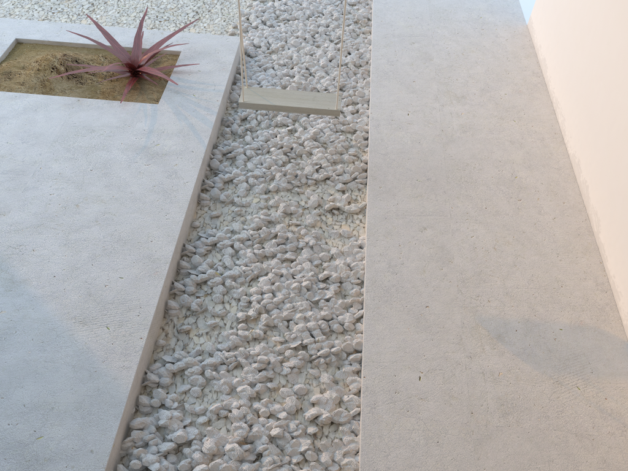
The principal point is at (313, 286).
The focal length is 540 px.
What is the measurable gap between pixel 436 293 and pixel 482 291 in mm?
200

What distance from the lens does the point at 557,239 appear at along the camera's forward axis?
254 centimetres

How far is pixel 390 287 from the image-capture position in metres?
2.33

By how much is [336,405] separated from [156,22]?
304 cm

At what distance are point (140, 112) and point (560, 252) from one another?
2243mm

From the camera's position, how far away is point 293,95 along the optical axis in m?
2.49

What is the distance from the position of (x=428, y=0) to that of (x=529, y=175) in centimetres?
190

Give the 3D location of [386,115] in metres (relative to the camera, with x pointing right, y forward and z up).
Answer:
(0.41, 3.07, 0.97)

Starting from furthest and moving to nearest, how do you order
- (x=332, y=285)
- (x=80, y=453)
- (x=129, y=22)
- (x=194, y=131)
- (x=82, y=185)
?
(x=129, y=22) → (x=194, y=131) → (x=82, y=185) → (x=332, y=285) → (x=80, y=453)

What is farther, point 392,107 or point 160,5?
point 160,5

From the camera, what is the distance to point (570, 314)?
7.48ft

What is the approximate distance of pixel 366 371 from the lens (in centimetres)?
208

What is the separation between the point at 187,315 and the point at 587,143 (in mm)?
2126

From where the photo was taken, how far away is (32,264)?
2.25 metres

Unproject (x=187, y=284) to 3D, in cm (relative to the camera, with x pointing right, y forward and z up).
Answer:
(-54, 232, 1)

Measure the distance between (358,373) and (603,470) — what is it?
91 centimetres

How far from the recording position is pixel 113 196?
8.25 ft

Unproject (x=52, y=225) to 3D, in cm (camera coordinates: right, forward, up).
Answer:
(-115, 239, 27)

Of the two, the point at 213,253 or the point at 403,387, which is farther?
the point at 213,253

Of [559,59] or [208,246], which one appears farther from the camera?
[559,59]

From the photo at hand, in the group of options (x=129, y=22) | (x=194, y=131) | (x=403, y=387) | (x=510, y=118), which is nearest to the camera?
(x=403, y=387)

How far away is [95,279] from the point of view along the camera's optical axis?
2.22 m

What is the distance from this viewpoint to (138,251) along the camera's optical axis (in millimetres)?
2316
